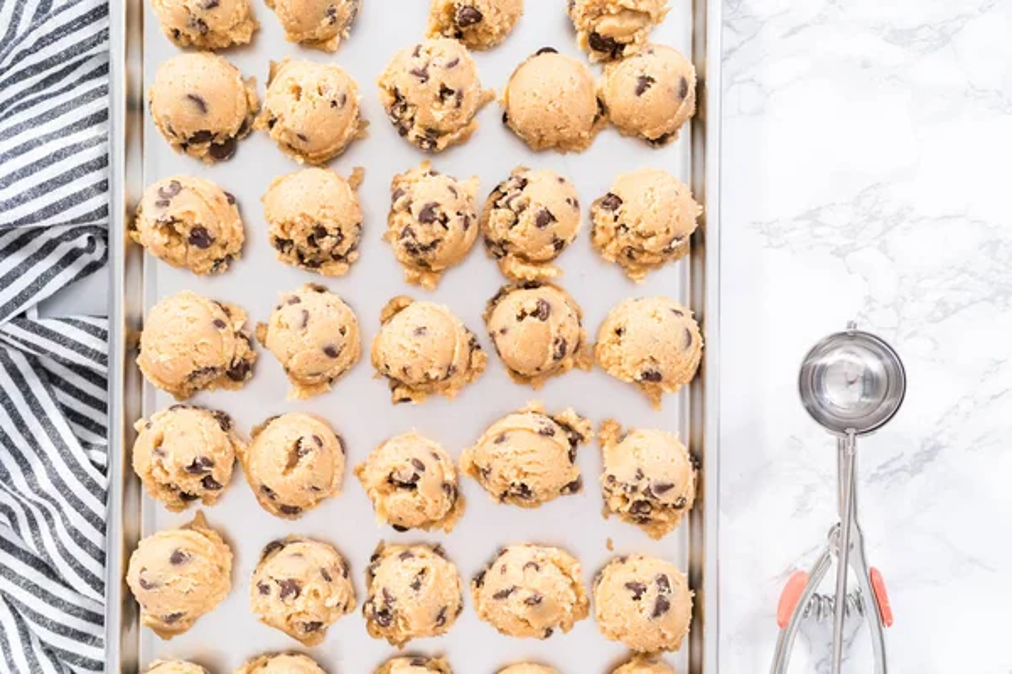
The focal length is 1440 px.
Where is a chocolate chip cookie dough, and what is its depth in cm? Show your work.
Position in the image: (179, 577)
Opposite edges: (147, 625), (209, 528)
Apparent size = √((209 − 147)² + (625 − 528)²) = 115 px
Actual size ≈ 4.7 cm
Distance = focal length × actual size ÷ apparent size = 1440 × 4.7 ÷ 115 = 58.9 cm
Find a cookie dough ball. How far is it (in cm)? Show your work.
Position in the image: (528, 455)
Opposite edges: (466, 474), (592, 435)
Apparent size = √((592 − 466)² + (474 − 435)²) = 132 px
Actual size ≈ 5.4 cm
Distance = focal length × actual size ÷ apparent size = 1440 × 5.4 ÷ 132 = 58.9 cm
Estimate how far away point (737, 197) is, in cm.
64.0
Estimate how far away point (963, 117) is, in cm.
64.3
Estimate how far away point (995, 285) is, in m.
0.65
